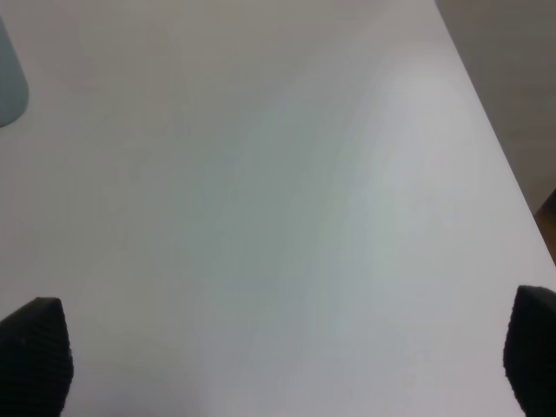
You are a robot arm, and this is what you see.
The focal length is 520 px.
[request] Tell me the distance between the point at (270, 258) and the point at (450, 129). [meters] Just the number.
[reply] 0.214
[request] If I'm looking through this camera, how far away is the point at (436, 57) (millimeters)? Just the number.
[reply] 538
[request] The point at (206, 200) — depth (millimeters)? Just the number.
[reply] 405
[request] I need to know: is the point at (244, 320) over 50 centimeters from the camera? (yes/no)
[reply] no
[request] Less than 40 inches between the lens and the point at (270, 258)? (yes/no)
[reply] yes
